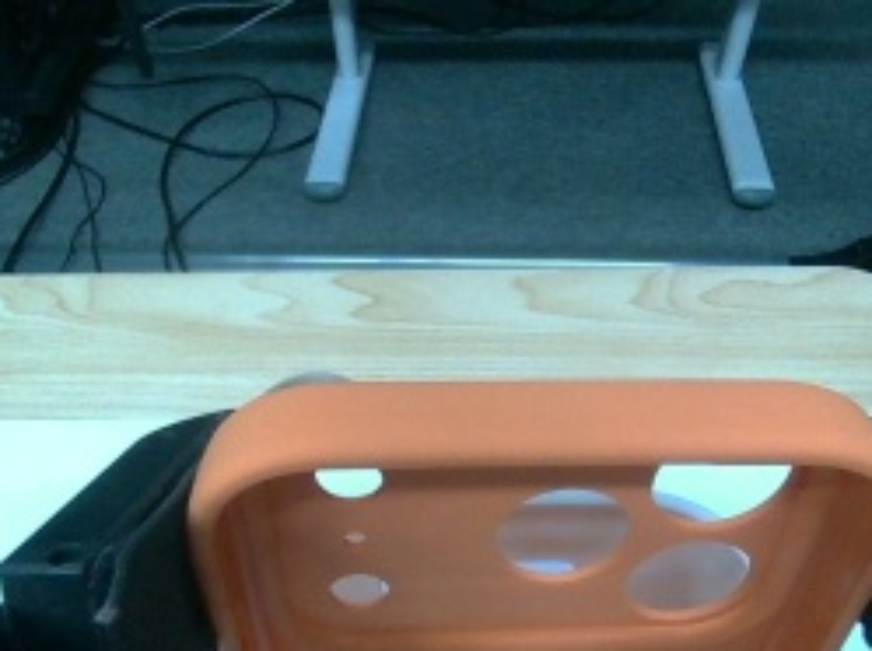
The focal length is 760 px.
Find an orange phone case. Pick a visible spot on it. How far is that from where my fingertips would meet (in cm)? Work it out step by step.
Where the fingertips would meet: pixel (517, 462), depth ≈ 11.2 cm
Orange phone case: pixel (527, 649), depth ≈ 9.4 cm
Ahead = object depth - fingertip depth = 9.4 - 11.2 = -1.8 cm
Right of the fingertips ≈ 0.0 cm
Down from the fingertips ≈ 2.2 cm
Straight-line distance = √(ahead² + right² + down²) = √((-1.8)² + 0.0² + 2.2²) = 2.8 cm
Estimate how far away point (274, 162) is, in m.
1.407
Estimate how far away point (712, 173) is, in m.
1.372
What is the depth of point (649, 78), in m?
1.548
